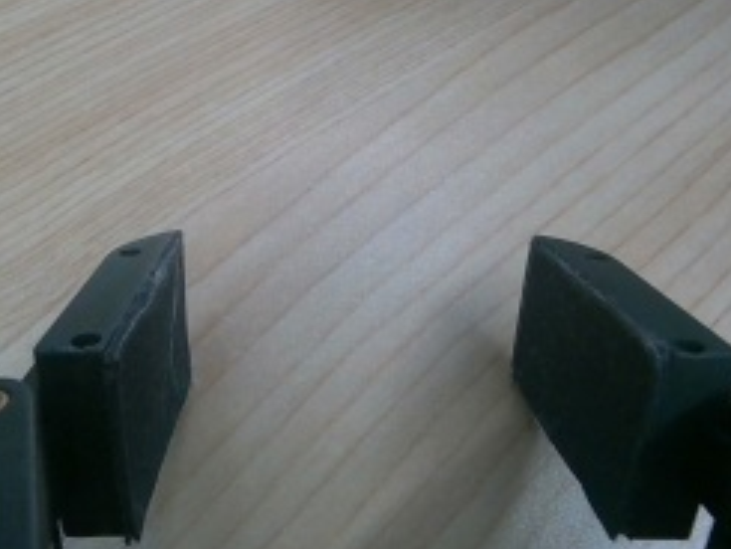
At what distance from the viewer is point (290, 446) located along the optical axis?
10.1 centimetres

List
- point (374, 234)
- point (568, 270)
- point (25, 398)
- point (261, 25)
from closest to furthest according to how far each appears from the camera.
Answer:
point (25, 398) < point (568, 270) < point (374, 234) < point (261, 25)

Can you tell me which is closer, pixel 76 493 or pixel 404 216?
pixel 76 493

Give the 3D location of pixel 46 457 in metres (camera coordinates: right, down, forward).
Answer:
(-0.032, 0.018, 0.061)

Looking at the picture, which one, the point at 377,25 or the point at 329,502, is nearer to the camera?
the point at 329,502

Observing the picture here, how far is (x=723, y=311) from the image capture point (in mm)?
120

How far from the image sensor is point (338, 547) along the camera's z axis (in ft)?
0.311

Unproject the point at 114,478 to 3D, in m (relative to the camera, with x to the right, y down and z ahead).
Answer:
(-0.027, 0.022, 0.067)

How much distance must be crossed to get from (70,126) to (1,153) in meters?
0.014

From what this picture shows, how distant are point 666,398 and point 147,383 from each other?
5.5cm

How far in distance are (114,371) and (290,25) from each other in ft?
0.342

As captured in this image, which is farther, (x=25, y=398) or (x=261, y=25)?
(x=261, y=25)

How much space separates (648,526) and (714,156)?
9.1 cm

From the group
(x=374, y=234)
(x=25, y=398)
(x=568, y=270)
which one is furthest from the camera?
(x=374, y=234)

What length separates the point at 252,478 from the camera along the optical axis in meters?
0.098

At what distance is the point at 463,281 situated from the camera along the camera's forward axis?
118 millimetres

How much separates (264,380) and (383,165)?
49mm

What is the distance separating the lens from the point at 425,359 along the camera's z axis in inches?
4.33

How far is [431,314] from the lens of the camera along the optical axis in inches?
4.49

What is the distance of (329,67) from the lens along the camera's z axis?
13.9cm

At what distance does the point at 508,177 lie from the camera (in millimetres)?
130

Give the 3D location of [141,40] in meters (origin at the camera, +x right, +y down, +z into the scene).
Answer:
(-0.050, -0.052, 0.138)
